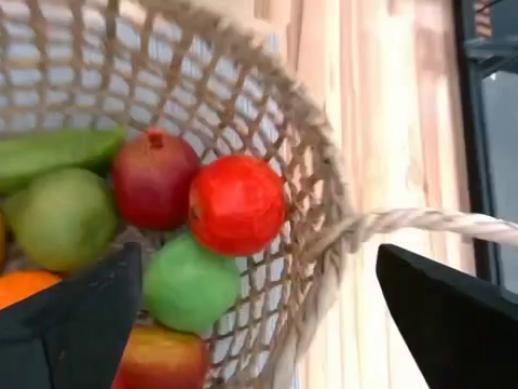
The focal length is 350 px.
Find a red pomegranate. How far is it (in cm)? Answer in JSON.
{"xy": [157, 165], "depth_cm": 26.3}
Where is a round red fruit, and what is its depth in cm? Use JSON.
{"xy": [236, 188], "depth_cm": 24.4}
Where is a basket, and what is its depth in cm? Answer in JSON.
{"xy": [9, 66], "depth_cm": 25.2}
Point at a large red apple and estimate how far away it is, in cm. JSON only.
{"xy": [164, 362], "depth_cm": 23.4}
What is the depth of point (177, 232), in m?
0.296
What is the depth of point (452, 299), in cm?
7.4
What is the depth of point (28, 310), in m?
0.065
